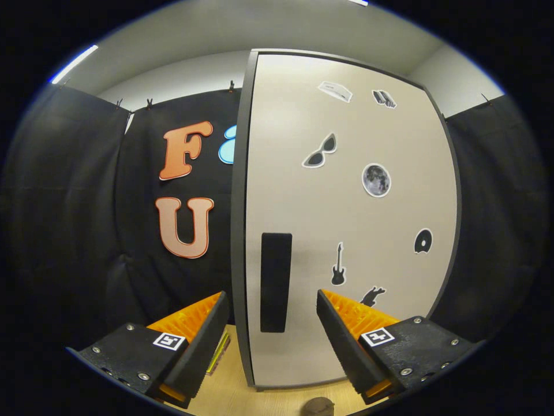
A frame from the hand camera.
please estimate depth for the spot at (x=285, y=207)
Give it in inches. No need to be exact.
8 in.
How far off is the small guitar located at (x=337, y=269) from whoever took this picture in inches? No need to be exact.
8 in.
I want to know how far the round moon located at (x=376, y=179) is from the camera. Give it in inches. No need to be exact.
8 in.
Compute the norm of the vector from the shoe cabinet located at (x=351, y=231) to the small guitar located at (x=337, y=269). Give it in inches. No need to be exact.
2 in.
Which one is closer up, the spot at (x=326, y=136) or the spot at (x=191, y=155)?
The spot at (x=326, y=136).
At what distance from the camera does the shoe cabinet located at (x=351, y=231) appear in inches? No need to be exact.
8 in.
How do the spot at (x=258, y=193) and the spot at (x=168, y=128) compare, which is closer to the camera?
The spot at (x=258, y=193).
